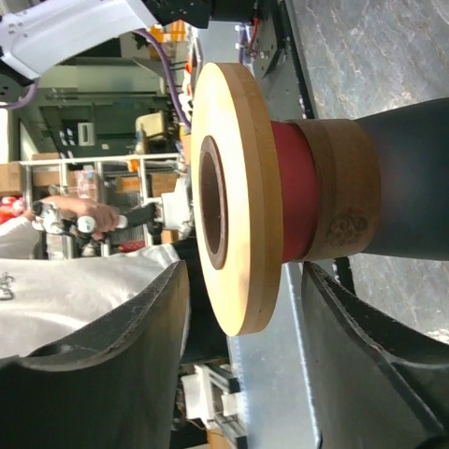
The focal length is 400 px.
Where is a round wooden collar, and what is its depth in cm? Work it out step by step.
Location: (238, 215)
Endpoints: (226, 64), (249, 332)
Size in pixels = sqrt((249 - 226)^2 + (332 - 64)^2) = 269 px
Actual size: about 10.0 cm
Distance = focal length * actual size / size in pixels = 400 * 10.0 / 269 = 14.9 cm
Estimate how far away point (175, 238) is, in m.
1.240
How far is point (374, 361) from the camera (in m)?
0.064
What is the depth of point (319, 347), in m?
0.111
